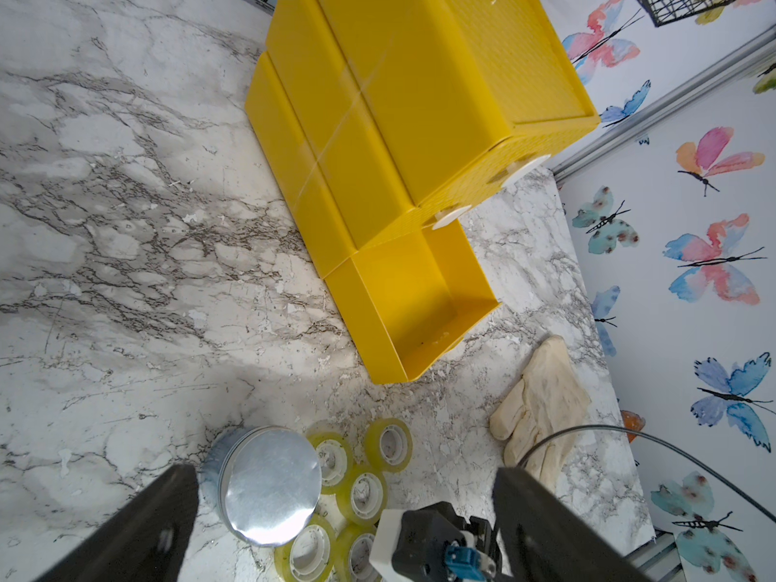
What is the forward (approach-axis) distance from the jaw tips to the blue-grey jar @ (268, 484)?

about 2.6 inches

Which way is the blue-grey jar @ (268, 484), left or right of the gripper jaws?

left

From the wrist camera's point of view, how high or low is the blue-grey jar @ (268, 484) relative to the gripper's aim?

down by 3.8 inches

